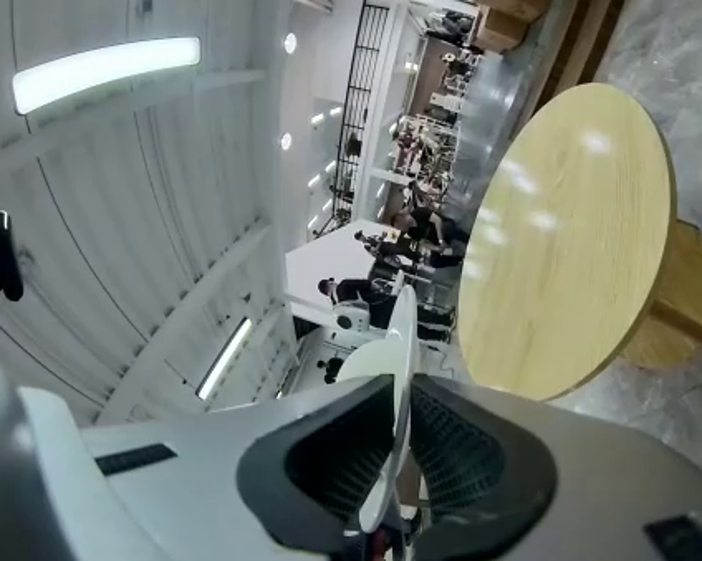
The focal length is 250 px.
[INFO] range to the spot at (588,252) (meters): 0.2
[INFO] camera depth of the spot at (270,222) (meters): 3.4
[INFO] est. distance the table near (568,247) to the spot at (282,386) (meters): 5.8
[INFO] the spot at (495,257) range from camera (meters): 0.5
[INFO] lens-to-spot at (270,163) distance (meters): 2.7
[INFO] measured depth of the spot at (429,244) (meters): 2.8
